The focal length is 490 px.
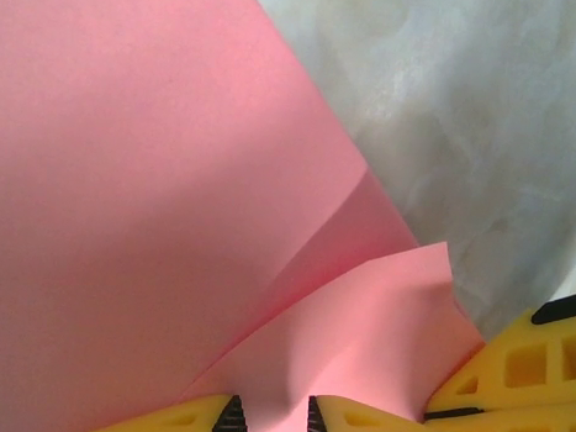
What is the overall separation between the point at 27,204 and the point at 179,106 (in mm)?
26

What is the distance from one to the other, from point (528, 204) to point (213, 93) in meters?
0.09

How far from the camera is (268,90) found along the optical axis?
3.18 inches

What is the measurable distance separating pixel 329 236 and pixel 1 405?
6.1cm

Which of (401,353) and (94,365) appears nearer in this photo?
(94,365)

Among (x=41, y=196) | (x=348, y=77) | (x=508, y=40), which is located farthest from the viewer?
(x=508, y=40)

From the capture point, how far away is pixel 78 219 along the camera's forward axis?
0.223ft

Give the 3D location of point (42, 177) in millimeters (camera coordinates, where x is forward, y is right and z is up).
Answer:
(64, -33, 5)

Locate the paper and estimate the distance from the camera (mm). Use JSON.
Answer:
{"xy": [65, 186], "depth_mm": 66}

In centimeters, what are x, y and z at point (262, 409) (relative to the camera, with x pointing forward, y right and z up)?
(9.4, -0.5, -3.8)

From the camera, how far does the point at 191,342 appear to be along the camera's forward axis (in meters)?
0.08

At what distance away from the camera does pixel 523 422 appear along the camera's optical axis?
0.10 meters

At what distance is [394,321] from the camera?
109 millimetres

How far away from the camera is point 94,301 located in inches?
2.82

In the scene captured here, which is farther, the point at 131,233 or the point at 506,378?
the point at 506,378

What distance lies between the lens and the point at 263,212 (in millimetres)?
85

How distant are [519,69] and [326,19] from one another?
0.06 metres

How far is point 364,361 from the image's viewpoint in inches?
4.19
